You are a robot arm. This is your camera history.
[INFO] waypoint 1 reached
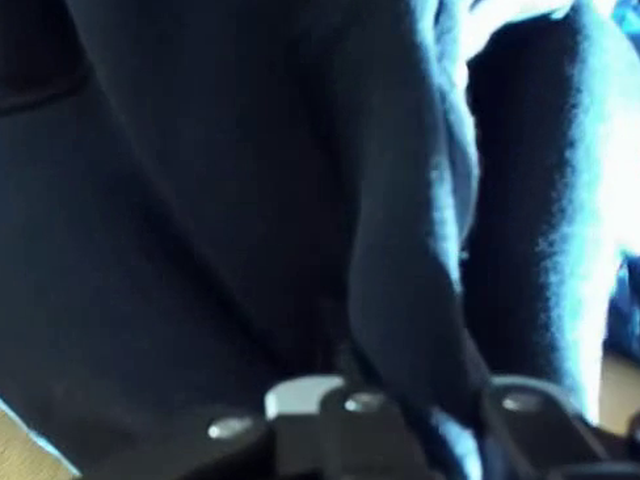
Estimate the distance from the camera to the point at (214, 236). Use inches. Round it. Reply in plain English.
Looks like 6 inches.
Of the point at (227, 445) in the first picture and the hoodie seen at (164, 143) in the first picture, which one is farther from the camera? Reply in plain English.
The hoodie seen at (164, 143) in the first picture lies farther out.
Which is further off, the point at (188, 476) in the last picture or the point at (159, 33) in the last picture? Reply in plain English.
That's the point at (159, 33) in the last picture.
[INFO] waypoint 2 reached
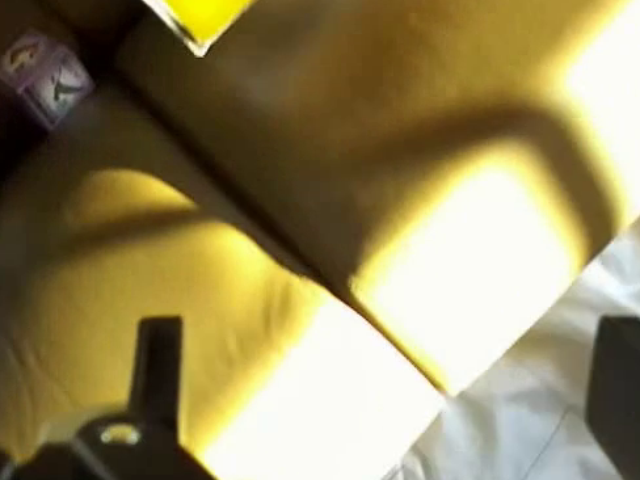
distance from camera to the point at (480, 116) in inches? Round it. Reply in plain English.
I'd say 25 inches.
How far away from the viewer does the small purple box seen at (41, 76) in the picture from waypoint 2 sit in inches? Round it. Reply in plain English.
Estimated at 35 inches.
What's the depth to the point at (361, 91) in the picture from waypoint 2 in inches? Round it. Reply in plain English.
Its depth is about 27 inches.
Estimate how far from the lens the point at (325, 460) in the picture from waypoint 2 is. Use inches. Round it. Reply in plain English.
About 27 inches from the camera.
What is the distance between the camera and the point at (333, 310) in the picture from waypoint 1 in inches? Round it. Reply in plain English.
That's 6 inches.
